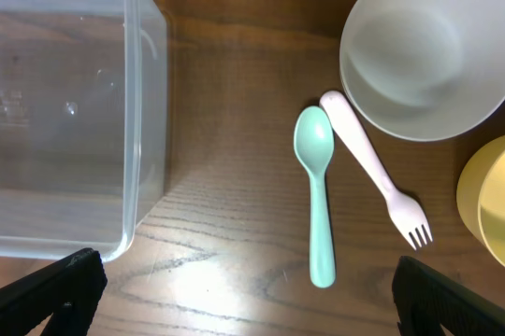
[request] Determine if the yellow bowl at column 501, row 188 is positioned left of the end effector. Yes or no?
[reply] no
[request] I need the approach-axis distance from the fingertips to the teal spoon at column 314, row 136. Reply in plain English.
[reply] In the pointing direction, the distance still to close between the jaws and the teal spoon at column 314, row 136 is 17.1 centimeters.
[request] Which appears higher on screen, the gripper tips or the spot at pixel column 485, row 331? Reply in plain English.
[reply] In the photo, the gripper tips appear higher than the spot at pixel column 485, row 331.
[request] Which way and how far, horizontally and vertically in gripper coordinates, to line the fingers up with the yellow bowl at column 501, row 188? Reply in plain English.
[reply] Aligning the claw with the yellow bowl at column 501, row 188 in the gripper frame takes 21.6 centimeters to the right and 5.0 centimeters down.
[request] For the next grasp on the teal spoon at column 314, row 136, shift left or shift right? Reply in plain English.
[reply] To reach the teal spoon at column 314, row 136, the hand has to go right.
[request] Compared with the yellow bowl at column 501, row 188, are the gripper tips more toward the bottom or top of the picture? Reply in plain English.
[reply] The gripper tips are nearer the bottom of the picture than the yellow bowl at column 501, row 188.
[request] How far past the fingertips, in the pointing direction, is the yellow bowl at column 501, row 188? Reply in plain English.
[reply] The axial distance from the jaws to the yellow bowl at column 501, row 188 is 15.2 centimeters.
